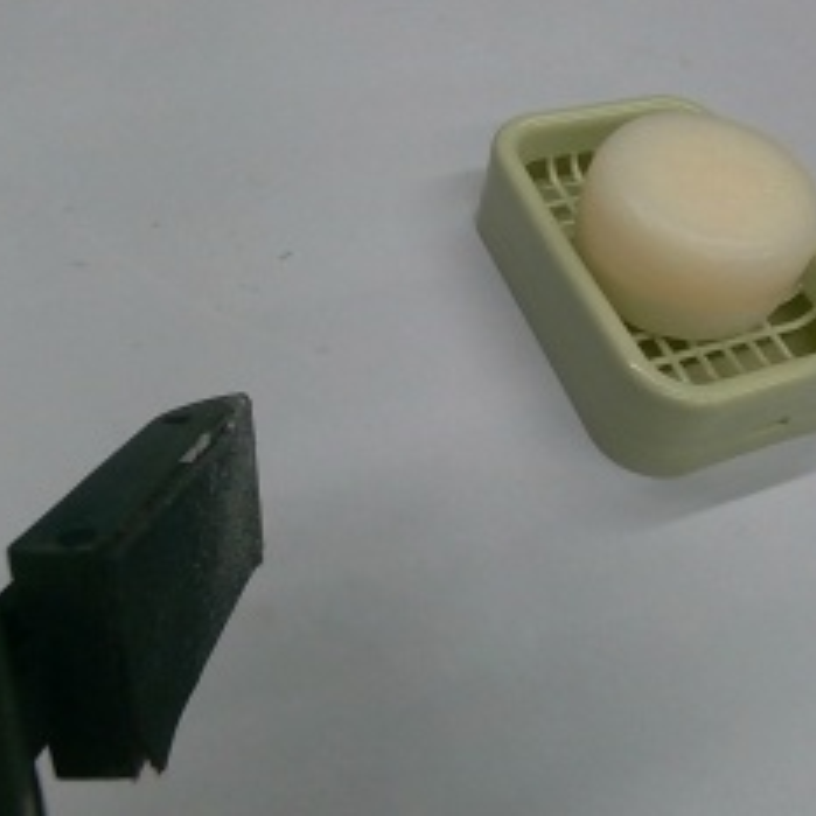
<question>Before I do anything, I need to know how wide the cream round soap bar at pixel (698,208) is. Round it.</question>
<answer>6 centimetres</answer>
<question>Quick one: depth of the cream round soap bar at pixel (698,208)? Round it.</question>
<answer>20 centimetres</answer>
